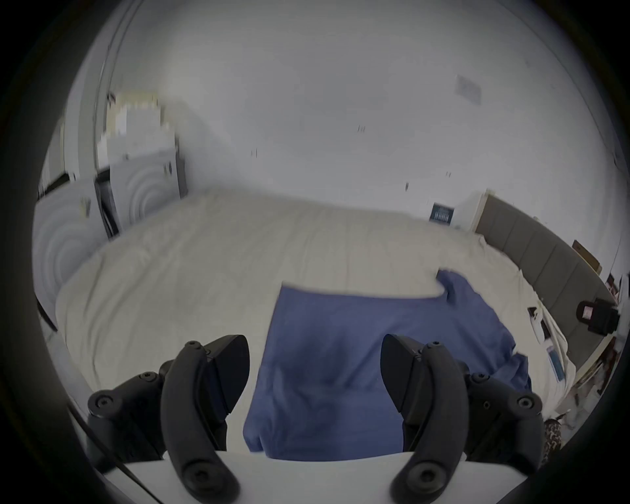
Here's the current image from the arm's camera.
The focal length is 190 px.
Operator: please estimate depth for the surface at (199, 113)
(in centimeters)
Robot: 89.6
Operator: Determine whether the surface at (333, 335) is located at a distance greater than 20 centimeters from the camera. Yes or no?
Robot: yes
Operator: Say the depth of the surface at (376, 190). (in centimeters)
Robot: 105.9
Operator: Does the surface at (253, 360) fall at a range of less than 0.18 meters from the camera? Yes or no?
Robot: no
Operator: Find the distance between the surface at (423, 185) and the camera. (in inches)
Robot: 39.0
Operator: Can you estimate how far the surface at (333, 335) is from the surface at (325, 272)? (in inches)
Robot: 7.7
